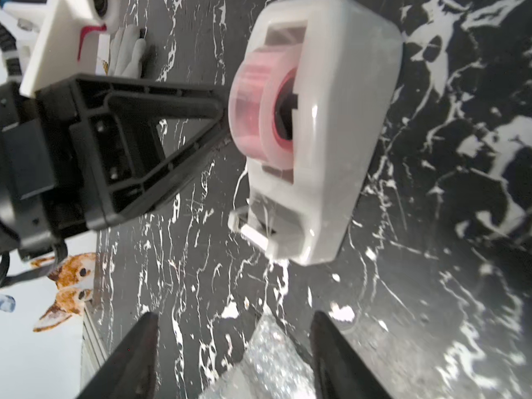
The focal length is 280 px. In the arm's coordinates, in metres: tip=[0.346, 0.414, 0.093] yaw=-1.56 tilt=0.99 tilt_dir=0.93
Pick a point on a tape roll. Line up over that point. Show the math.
Tape roll: at (269, 67)
Where the gripper would land: (352, 278)
Gap right in the picture ≈ -0.002 m
Gap up in the picture ≈ 0.090 m
Picture right, in the arm's axes = (cos(yaw), sin(yaw)) = (cos(-1.56), sin(-1.56)) = (0.011, -1.000)
Picture up, in the arm's axes = (-sin(yaw), cos(yaw)) = (1.000, 0.011)
Move = gap right * picture right + gap up * picture up = -0.002 * (0.011, -1.000) + 0.090 * (1.000, 0.011) = (0.090, 0.003) m
Target = tip + move = (0.346, 0.414) + (0.090, 0.003) = (0.436, 0.417) m
Length of the move = sqrt(0.090^2 + 0.003^2) = 0.090 m
Lined up before the move (within 0.02 m)? 0.090 >= 0.02, so no
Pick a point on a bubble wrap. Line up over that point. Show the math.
Bubble wrap: at (271, 381)
Where the gripper would land: (352, 278)
Gap right in the picture ≈ -0.057 m
Gap up in the picture ≈ -0.075 m
Picture right, in the arm's axes = (cos(yaw), sin(yaw)) = (cos(-1.56), sin(-1.56)) = (0.011, -1.000)
Picture up, in the arm's axes = (-sin(yaw), cos(yaw)) = (1.000, 0.011)
Move = gap right * picture right + gap up * picture up = -0.057 * (0.011, -1.000) + (-0.075) * (1.000, 0.011) = (-0.076, 0.056) m
Target = tip + move = (0.346, 0.414) + (-0.076, 0.056) = (0.270, 0.470) m
Length of the move = sqrt((-0.076)^2 + 0.056^2) = 0.094 m
Lined up before the move (within 0.02 m)? 0.094 >= 0.02, so no
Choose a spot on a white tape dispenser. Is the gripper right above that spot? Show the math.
White tape dispenser: at (318, 72)
Where the gripper would land: (352, 278)
Gap right in the picture ≈ 0.015 m, after correcting for the viewing angle (in raw pixels, the point is left of the landing spot)
Gap up in the picture ≈ 0.086 m
Picture right, in the arm's axes = (cos(yaw), sin(yaw)) = (cos(-1.56), sin(-1.56)) = (0.011, -1.000)
Picture up, in the arm's axes = (-sin(yaw), cos(yaw)) = (1.000, 0.011)
Move = gap right * picture right + gap up * picture up = 0.015 * (0.011, -1.000) + 0.086 * (1.000, 0.011) = (0.086, -0.014) m
Target = tip + move = (0.346, 0.414) + (0.086, -0.014) = (0.432, 0.400) m
Length of the move = sqrt(0.086^2 + (-0.014)^2) = 0.087 m
Lined up (within 0.02 m)? 0.087 >= 0.02, so no
